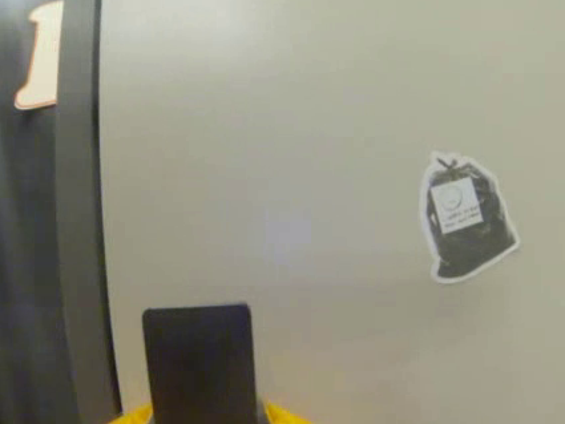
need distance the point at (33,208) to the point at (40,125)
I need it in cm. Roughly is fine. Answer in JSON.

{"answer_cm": 19}

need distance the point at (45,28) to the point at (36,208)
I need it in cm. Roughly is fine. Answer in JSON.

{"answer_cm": 45}

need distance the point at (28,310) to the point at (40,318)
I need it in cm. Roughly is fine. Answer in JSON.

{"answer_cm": 3}

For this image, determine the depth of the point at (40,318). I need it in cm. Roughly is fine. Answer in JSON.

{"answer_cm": 68}

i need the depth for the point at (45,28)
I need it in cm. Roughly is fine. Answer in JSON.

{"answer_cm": 75}

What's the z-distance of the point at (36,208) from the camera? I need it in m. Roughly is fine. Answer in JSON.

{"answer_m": 0.71}

